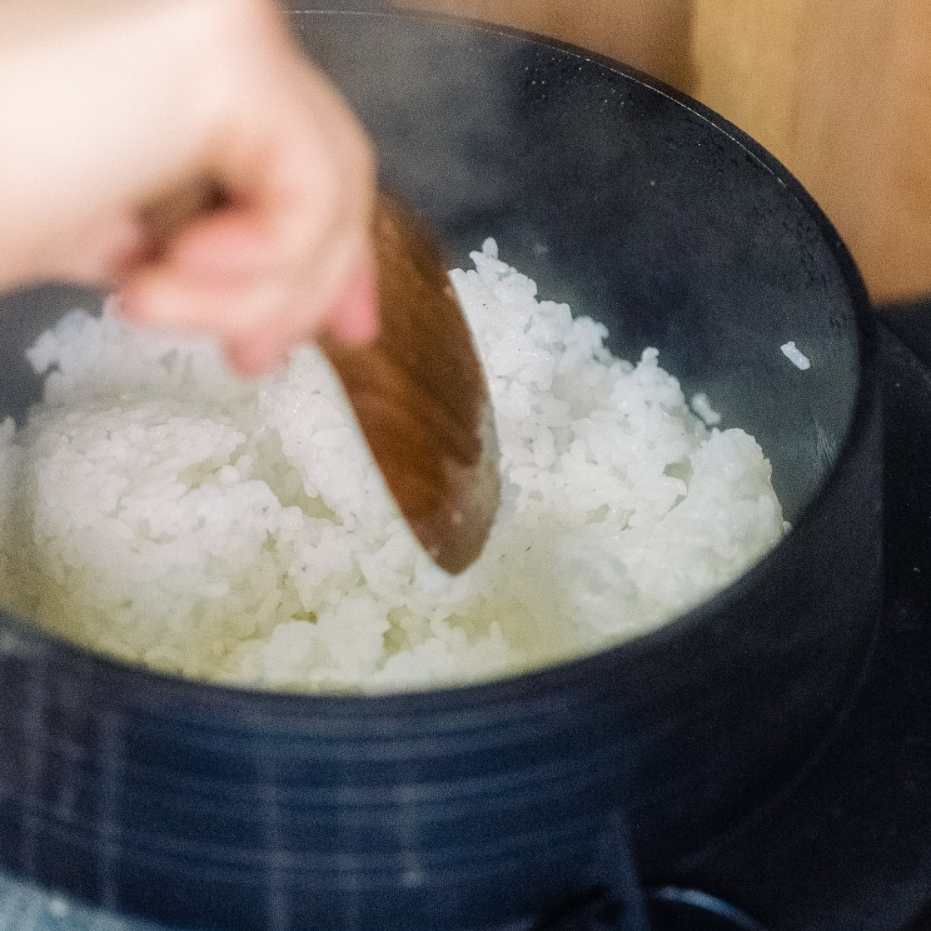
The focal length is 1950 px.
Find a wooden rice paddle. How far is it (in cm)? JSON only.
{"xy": [407, 384], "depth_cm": 48.7}
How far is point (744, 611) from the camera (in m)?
0.423
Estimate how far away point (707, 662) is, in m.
0.422
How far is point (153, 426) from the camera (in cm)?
59.9
